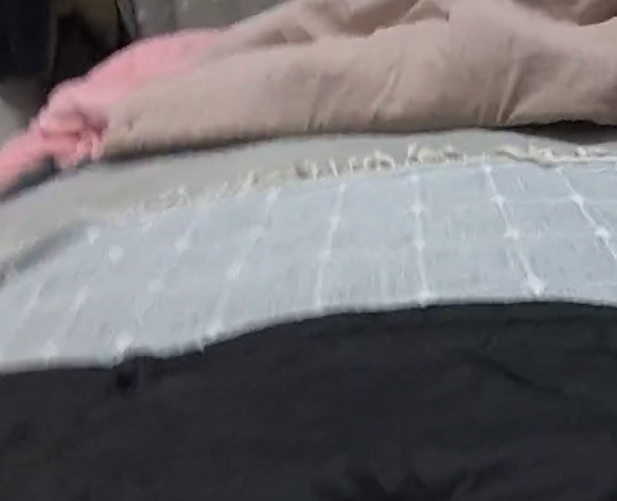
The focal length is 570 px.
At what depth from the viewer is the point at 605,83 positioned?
0.625 m

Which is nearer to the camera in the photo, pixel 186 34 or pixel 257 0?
pixel 186 34

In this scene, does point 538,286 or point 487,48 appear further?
point 487,48

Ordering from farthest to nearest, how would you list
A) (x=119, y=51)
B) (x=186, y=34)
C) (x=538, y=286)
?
1. (x=119, y=51)
2. (x=186, y=34)
3. (x=538, y=286)

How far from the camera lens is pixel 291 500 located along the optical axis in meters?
0.153

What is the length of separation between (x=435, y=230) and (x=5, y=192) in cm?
79.3

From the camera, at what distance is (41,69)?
64.75 inches

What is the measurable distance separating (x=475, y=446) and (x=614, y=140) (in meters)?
0.591

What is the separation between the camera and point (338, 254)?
1.455 ft

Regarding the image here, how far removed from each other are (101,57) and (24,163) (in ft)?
3.322

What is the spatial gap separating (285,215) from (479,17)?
39.3cm

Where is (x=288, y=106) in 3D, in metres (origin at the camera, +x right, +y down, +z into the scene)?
(-0.032, -0.201, 0.775)

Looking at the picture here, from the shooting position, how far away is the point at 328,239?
0.468m

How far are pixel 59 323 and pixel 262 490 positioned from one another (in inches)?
13.19

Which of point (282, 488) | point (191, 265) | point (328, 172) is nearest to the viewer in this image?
point (282, 488)

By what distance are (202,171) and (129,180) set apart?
4.73 inches

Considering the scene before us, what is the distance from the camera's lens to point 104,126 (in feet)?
3.029

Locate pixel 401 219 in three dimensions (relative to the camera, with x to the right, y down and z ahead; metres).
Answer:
(0.078, -0.027, 0.482)

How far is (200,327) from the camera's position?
1.259 ft

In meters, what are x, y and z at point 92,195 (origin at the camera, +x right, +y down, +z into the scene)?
(-0.296, -0.088, 0.749)

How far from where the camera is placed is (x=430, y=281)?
384mm

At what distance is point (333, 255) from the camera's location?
0.442 metres
